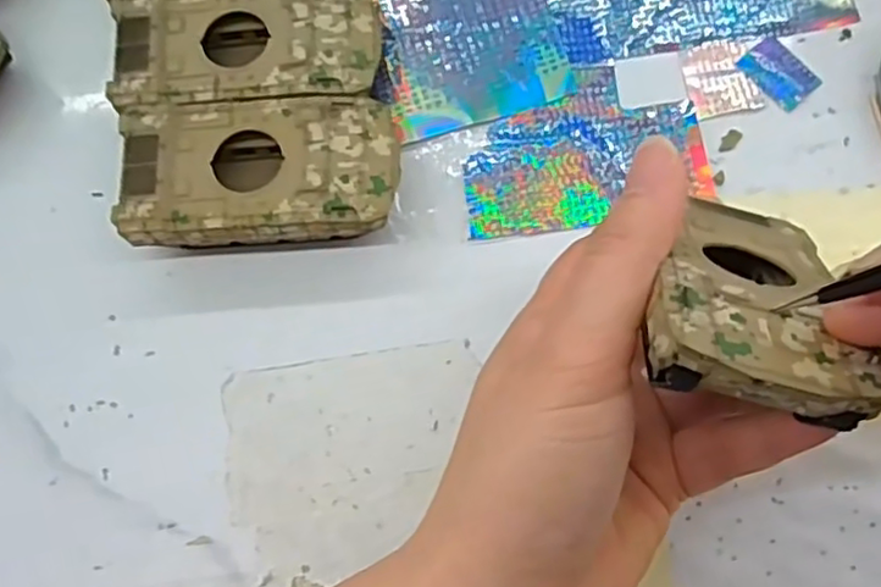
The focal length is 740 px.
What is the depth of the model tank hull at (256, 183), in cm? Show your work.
Edges: (119, 181), (400, 163)
Real size ~ 10.3 cm
Size in pixels = sqrt((400 - 119)**2 + (181 - 163)**2) = 282 px
Distance from the camera = focal length * real size / size in pixels = 740 * 10.3 / 282 = 27.0 cm
